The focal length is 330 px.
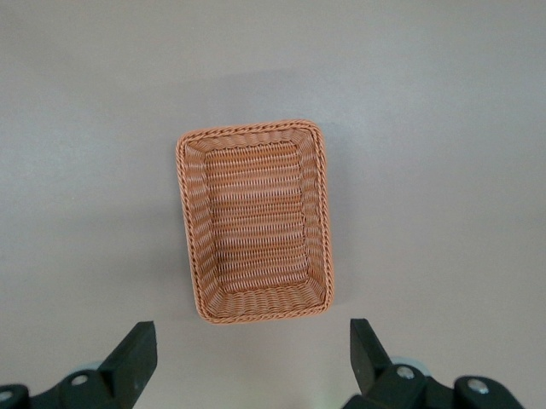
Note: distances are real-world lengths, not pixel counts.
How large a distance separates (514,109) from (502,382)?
54.4 centimetres

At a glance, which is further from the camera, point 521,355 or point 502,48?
point 521,355

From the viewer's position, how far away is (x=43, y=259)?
2.084ft

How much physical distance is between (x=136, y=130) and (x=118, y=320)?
37.6 centimetres

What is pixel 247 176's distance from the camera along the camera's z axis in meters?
0.606

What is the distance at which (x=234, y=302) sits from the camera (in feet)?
2.060

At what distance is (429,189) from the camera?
614mm

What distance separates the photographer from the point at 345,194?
0.616 m

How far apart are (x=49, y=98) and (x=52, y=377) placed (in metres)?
0.554

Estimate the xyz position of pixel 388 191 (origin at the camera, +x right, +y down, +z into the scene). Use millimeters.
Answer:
(212, -27, 615)

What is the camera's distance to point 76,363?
0.666 meters

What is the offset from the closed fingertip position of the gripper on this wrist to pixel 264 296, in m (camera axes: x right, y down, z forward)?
(-0.008, 0.114, 0.466)

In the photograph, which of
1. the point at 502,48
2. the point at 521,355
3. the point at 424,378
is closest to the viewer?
the point at 424,378

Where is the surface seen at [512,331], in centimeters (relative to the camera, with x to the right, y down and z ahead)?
(47.6, 25.3, 65.5)

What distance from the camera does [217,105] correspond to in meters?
0.593

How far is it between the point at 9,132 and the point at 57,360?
456mm

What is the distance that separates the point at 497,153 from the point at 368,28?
0.328 m

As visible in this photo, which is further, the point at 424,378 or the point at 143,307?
the point at 143,307

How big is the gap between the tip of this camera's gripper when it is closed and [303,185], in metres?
0.453

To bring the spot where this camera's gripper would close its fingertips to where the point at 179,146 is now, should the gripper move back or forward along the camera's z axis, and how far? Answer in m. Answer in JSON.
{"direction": "forward", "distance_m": 0.380}

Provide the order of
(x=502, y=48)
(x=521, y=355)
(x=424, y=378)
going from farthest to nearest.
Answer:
(x=521, y=355)
(x=502, y=48)
(x=424, y=378)

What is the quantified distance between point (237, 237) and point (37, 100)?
0.439 metres

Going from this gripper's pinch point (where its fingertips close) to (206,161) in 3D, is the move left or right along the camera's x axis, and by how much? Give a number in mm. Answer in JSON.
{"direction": "left", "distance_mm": 113}

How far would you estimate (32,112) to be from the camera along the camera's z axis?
595 millimetres

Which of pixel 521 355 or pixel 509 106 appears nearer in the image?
pixel 509 106

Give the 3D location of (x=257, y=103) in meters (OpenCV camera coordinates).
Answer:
(-0.032, -0.184, 0.592)

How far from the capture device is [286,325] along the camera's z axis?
65.5cm
